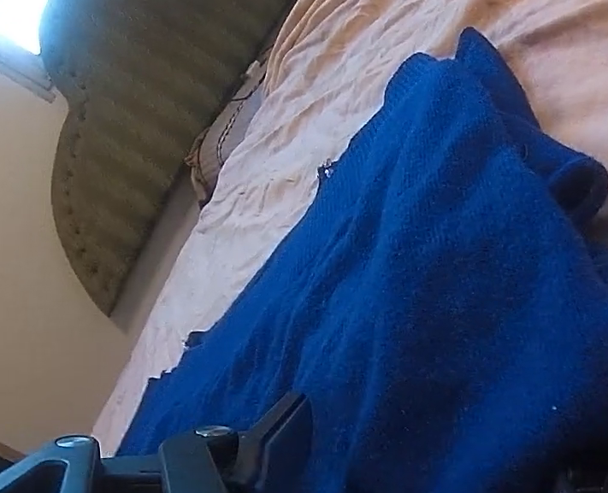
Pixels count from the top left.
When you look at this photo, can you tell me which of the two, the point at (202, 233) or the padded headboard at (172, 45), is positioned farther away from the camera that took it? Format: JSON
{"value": "padded headboard at (172, 45)"}
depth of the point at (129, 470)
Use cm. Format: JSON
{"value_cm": 9.3}
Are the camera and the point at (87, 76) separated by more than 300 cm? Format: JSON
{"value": false}
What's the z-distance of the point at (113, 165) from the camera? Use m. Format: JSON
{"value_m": 1.516}
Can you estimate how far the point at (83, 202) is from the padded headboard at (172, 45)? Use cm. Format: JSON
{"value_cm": 44.8}
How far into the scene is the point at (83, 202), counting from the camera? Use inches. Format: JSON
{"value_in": 59.0}
